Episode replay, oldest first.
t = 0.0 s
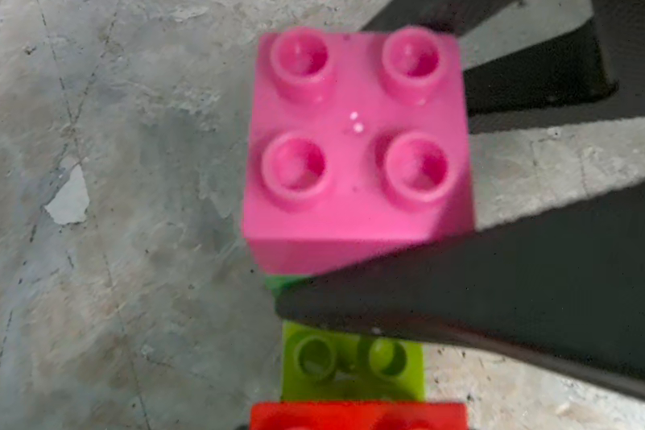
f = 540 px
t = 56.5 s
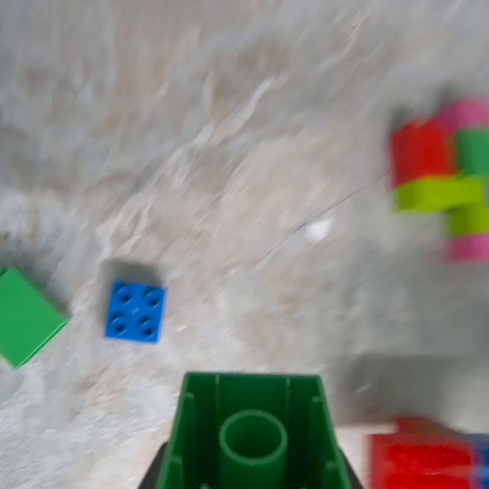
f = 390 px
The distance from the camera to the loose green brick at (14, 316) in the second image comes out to 21 centimetres.
